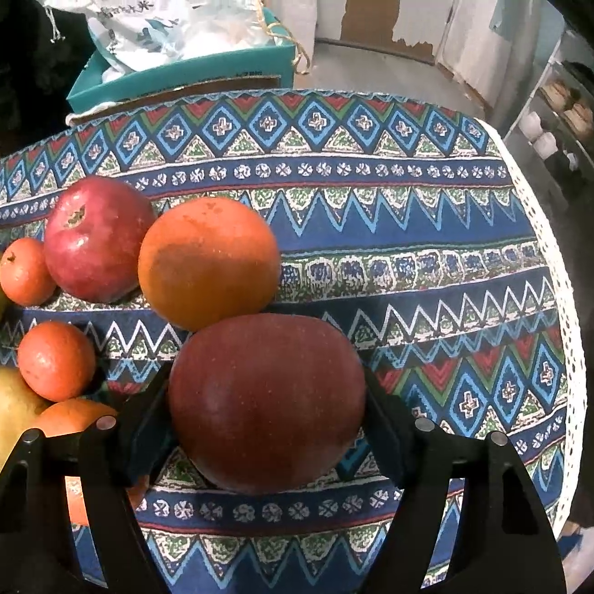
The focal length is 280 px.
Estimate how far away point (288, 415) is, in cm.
7.1
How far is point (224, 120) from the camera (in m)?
0.18
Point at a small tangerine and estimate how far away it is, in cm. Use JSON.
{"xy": [25, 271], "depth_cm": 12.5}
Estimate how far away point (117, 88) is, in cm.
28.1
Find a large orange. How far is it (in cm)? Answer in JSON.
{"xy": [209, 262], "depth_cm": 10.8}
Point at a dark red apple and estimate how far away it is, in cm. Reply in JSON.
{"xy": [267, 402], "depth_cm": 7.2}
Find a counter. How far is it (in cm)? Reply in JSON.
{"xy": [437, 219], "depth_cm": 16.2}
